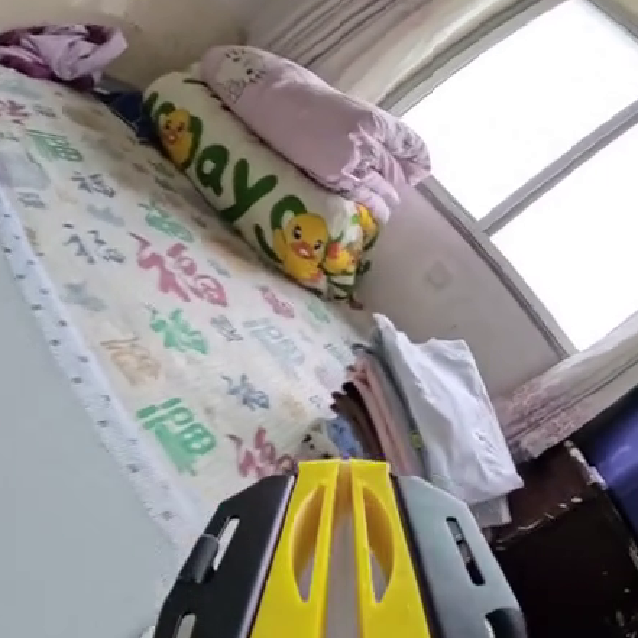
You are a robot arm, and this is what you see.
Give the depth of pixel x=154, y=553 relative to the camera. [inches] Round it. Number only. 12
Give the depth of pixel x=563, y=428 relative to the camera. [inches] Round it. Number only. 46
Give the depth of pixel x=49, y=152 relative to the camera. [inches] Round it. Number only. 31
